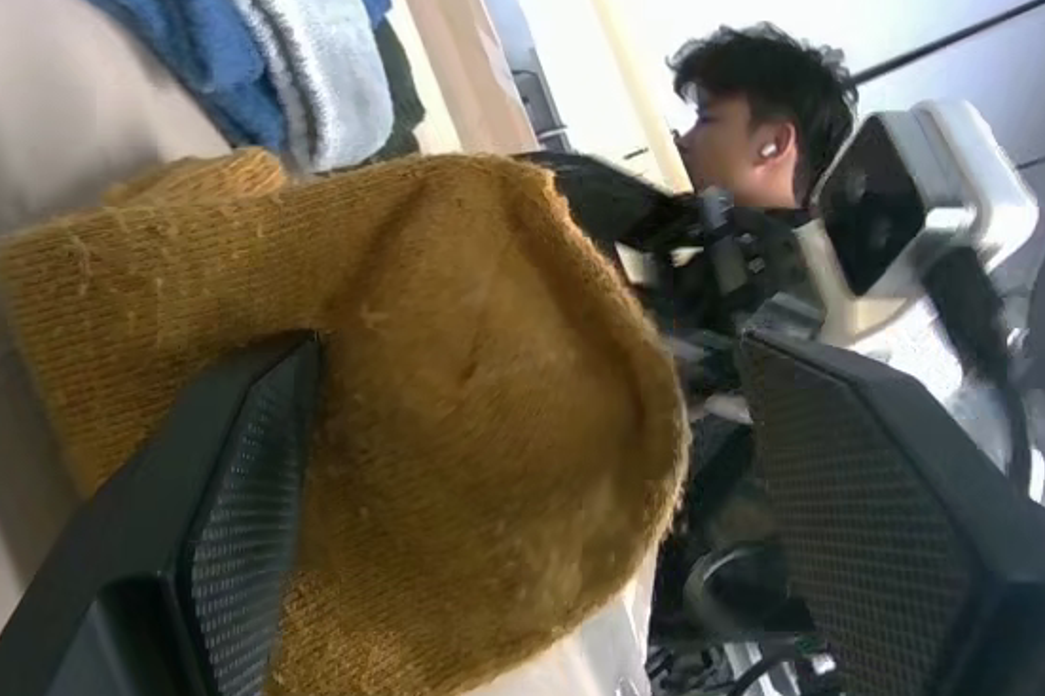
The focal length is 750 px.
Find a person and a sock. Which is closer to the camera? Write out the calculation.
Person: at (765, 109), depth ≈ 93.4 cm
Sock: at (425, 414), depth ≈ 10.3 cm
Depths: 10.3 < 93.4
Closer to the camera: sock
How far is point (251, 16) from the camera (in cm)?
16.6
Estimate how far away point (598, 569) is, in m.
0.101
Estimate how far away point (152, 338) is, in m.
0.095
